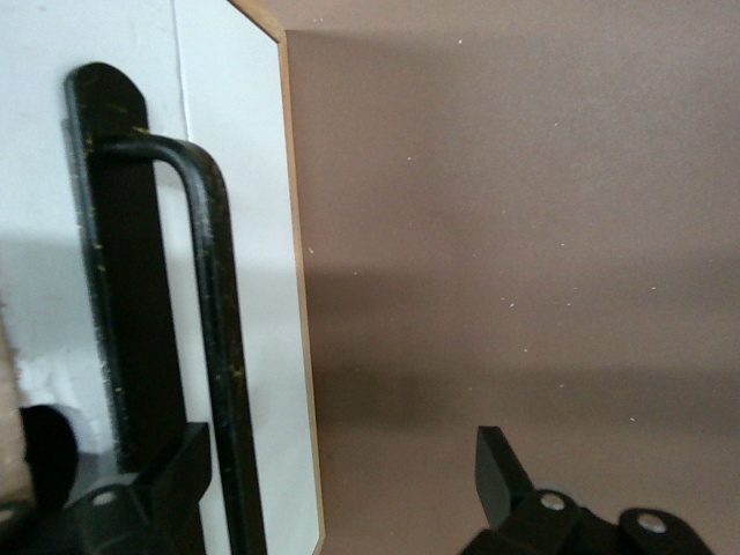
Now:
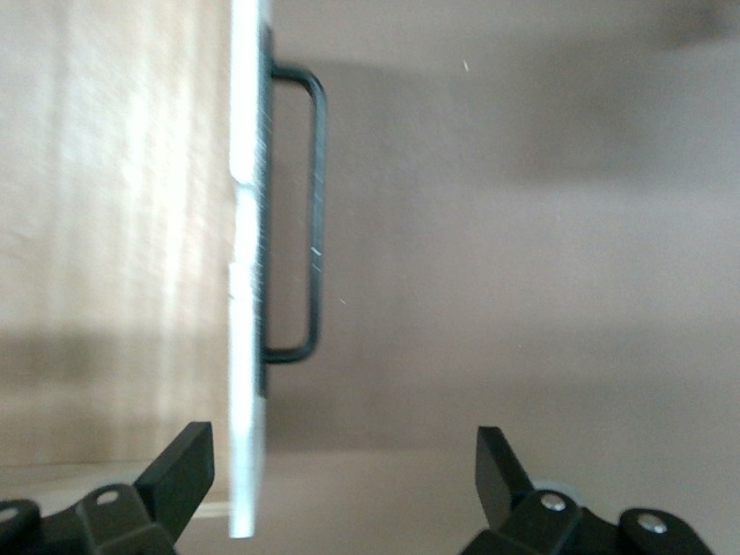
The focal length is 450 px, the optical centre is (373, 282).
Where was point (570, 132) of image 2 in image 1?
out of view
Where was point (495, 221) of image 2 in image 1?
out of view
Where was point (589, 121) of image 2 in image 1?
out of view
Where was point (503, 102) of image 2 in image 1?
out of view
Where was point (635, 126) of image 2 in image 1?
out of view
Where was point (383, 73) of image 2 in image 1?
[722, 51]
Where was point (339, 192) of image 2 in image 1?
[630, 257]
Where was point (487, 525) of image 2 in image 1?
on the gripper
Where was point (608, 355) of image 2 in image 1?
out of view
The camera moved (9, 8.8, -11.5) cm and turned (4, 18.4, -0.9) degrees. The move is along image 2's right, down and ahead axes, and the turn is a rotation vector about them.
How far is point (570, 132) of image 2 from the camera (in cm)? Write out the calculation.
Same point in image 1: out of view, so can't triangulate
Estimated depth ~ 42.0 cm
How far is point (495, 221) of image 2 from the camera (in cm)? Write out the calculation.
Same point in image 1: out of view, so can't triangulate
Estimated depth ~ 42.2 cm
